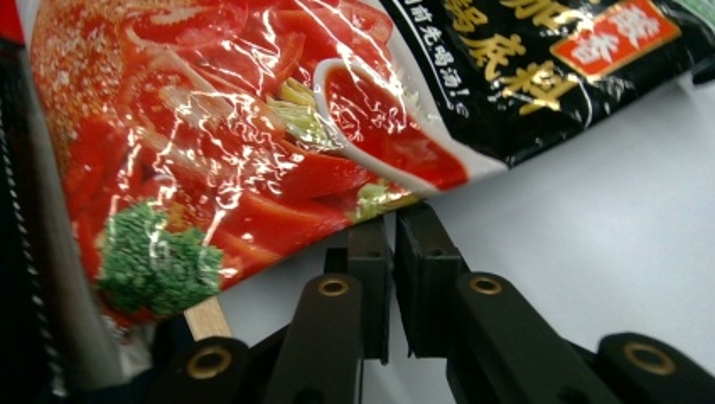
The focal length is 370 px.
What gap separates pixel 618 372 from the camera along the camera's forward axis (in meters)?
0.05

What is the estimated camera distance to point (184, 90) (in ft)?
0.30

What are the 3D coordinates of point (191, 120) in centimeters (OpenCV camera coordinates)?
(-4.1, -2.0, 9.1)

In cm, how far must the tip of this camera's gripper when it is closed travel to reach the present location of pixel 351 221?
2.4

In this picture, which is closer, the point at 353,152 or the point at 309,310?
the point at 309,310

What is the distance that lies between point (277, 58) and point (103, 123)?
47mm

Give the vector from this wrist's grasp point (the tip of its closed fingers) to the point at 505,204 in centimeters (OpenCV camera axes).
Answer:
(4.6, -0.6, 2.2)

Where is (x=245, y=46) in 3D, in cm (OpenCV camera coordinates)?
(-2.9, -4.1, 9.5)

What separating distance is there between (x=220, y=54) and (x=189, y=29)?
0.01 metres

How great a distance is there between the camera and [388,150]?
0.09 meters

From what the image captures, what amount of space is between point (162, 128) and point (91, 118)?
0.064ft

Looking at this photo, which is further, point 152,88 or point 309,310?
point 152,88

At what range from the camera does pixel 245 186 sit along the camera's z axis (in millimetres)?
88

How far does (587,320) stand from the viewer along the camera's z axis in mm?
119

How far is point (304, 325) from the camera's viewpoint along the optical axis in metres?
0.06

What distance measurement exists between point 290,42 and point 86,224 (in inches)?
2.66

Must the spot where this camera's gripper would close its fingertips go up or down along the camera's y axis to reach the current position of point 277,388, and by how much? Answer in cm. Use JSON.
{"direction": "down", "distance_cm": 1.8}

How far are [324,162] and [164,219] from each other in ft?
0.13

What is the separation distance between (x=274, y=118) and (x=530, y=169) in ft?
0.31

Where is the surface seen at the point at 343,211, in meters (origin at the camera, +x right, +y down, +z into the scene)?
(-0.003, 0.002, 0.091)

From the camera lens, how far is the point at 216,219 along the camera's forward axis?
8.7 centimetres

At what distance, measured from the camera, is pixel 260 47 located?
0.10 meters

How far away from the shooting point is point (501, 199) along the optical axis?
134 millimetres

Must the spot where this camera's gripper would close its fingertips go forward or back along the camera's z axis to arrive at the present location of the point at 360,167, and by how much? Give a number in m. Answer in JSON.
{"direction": "back", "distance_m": 0.020}

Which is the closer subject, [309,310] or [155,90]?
[309,310]
